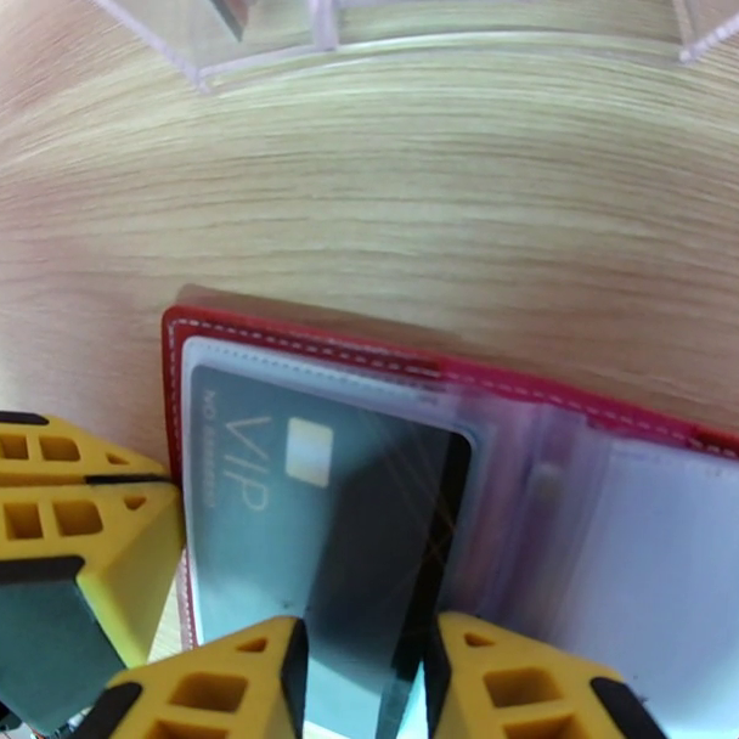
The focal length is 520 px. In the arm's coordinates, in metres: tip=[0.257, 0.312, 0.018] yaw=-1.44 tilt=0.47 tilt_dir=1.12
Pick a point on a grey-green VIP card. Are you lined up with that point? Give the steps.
Grey-green VIP card: at (258, 488)
Where the gripper would land: (369, 635)
Gap right in the image ≈ -0.023 m
Gap up in the image ≈ 0.028 m
Image right, in the arm's axes = (cos(yaw), sin(yaw)) = (cos(-1.44), sin(-1.44)) = (0.130, -0.991)
Image up, in the arm's axes = (-sin(yaw), cos(yaw)) = (0.991, 0.130)
Move = gap right · image right + gap up · image up = -0.023 · (0.130, -0.991) + 0.028 · (0.991, 0.130) = (0.025, 0.026) m
Goal = tip + move = (0.257, 0.312) + (0.025, 0.026) = (0.282, 0.338) m
Length of the move = √(0.025² + 0.026²) = 0.036 m
Lined up (within 0.02 m)? 0.036 ≥ 0.02, so no
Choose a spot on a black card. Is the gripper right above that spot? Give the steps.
Black card: at (389, 548)
Where the gripper would land: (369, 635)
Gap right in the image ≈ 0.004 m
Gap up in the image ≈ 0.022 m
Image right, in the arm's axes = (cos(yaw), sin(yaw)) = (cos(-1.44), sin(-1.44)) = (0.130, -0.991)
Image up, in the arm's axes = (-sin(yaw), cos(yaw)) = (0.991, 0.130)
Move = gap right · image right + gap up · image up = 0.004 · (0.130, -0.991) + 0.022 · (0.991, 0.130) = (0.022, -0.001) m
Goal = tip + move = (0.257, 0.312) + (0.022, -0.001) = (0.279, 0.311) m
Length of the move = √(0.022² + (-0.001)²) = 0.022 m
Lined up (within 0.02 m)? 0.022 ≥ 0.02, so no
